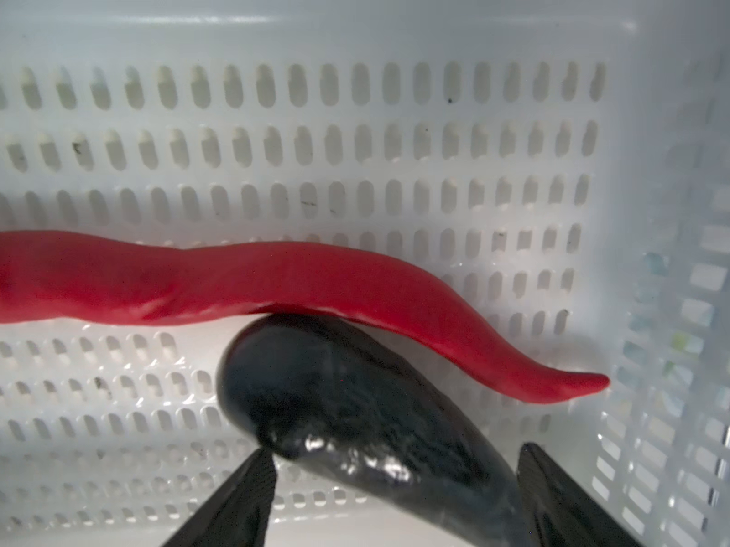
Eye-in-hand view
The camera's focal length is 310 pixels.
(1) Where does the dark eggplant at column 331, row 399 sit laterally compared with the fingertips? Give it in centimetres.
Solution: left by 1.6 cm
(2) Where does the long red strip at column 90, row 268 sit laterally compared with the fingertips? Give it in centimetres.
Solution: left by 8.5 cm
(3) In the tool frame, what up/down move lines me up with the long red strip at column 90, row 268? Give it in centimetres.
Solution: up by 5.2 cm
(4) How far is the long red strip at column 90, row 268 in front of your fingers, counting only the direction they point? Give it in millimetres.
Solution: 20 mm
